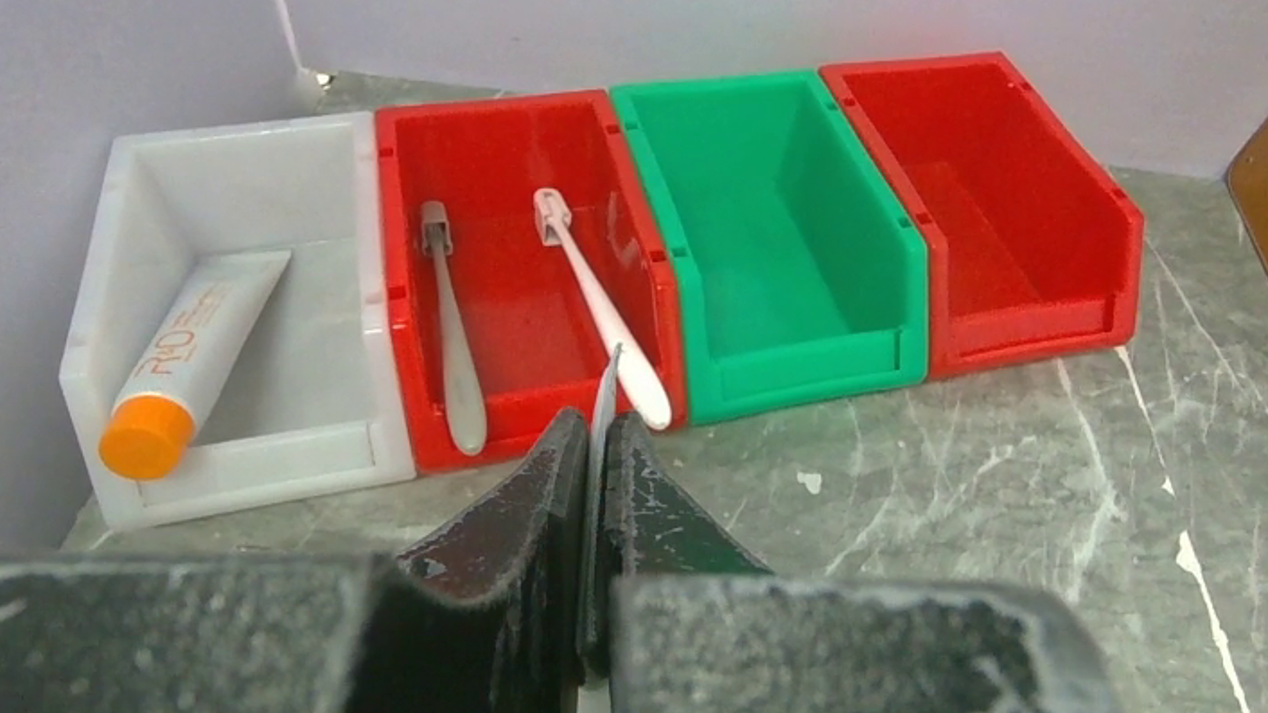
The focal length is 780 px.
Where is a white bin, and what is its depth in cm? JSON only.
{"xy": [171, 202], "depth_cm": 38.6}
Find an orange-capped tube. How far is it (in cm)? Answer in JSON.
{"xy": [184, 365], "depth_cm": 31.2}
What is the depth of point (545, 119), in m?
0.406
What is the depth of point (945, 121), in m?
0.472
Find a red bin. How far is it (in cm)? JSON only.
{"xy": [505, 290], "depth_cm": 42.1}
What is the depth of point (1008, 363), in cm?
41.0
